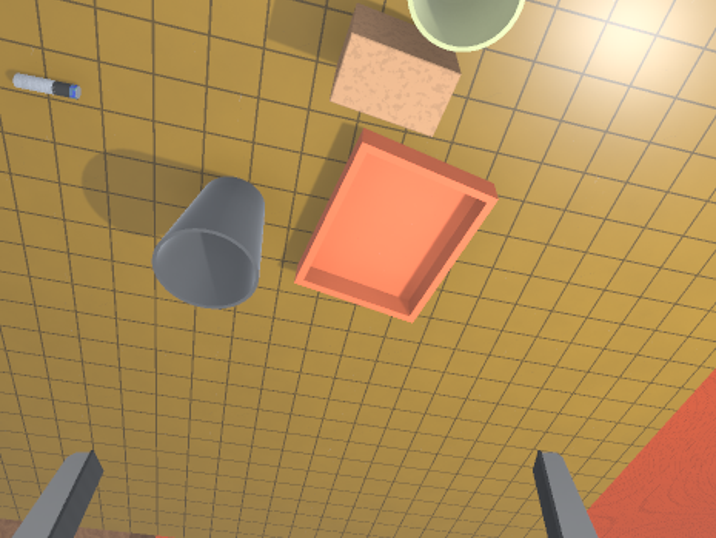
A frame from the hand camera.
Q1. Give the straight-line distance between the cup at [213, 258] and the tool tip. (in millimeters) Just the number.
A1. 387

Q2. In the photo, does the battery at [46, 85] appear to the left of the hand?
A2. yep

Q3. What direction, left or right, puts the gripper in line with the surface at [455, 222]?
A3. right

Q4. How far forward until the jaws are level with the surface at [393, 104], in millimeters? Just the number.
A4. 281

Q5. How far forward until the jaws are level with the battery at [46, 85], in millimeters? Just the number.
A5. 342

Q6. Does the box at [394, 73] lie left or right of the jaws?
A6. right

Q7. Is the tray at [393, 227] on the gripper's right or left side?
A7. right

Q8. what's the forward distance to the box at [394, 73] from the fingertips along the gripper's axis
(in millimeters) Just the number.
A8. 280

